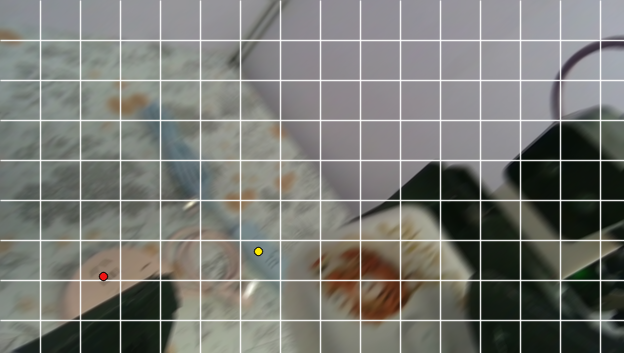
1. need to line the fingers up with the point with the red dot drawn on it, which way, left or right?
left
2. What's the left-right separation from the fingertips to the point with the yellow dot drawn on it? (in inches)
left 3.6
